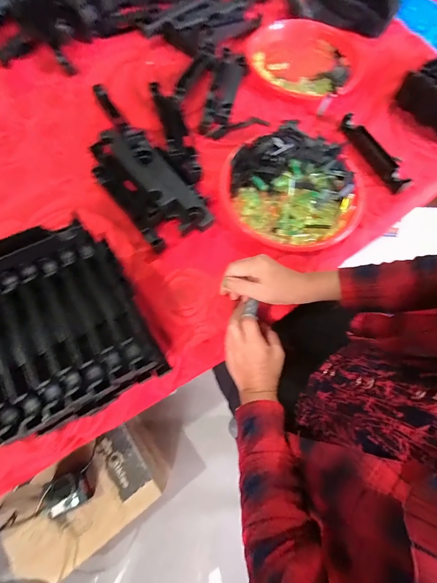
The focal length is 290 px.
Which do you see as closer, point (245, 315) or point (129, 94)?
point (245, 315)

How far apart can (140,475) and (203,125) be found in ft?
2.532

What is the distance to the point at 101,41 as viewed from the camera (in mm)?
655

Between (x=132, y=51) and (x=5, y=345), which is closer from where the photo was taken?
(x=5, y=345)

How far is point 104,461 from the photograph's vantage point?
66.5 cm

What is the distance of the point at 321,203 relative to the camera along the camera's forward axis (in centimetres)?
52.0

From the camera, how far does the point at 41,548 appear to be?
614 mm

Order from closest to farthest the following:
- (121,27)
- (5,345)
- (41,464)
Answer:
(5,345) < (41,464) < (121,27)

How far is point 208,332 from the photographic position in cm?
45.5

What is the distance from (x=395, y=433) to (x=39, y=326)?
0.378 m

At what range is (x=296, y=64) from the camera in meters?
0.678

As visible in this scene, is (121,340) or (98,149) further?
(98,149)

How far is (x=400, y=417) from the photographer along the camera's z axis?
23.1 centimetres

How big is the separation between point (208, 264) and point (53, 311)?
0.243m

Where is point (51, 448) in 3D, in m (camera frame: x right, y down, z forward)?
(-0.241, 0.227, 0.419)

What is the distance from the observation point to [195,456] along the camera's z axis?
845mm

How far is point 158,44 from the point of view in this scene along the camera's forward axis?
64.7 centimetres

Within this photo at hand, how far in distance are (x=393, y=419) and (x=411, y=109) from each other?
27.37 inches

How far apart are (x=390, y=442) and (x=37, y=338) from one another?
1.211 ft

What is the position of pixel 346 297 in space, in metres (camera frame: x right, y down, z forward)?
(0.177, 0.009, 0.400)

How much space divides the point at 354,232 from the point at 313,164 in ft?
0.480

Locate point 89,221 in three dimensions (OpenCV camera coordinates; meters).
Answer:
(-0.228, -0.123, 0.512)

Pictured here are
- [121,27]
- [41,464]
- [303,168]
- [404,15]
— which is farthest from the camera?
[404,15]
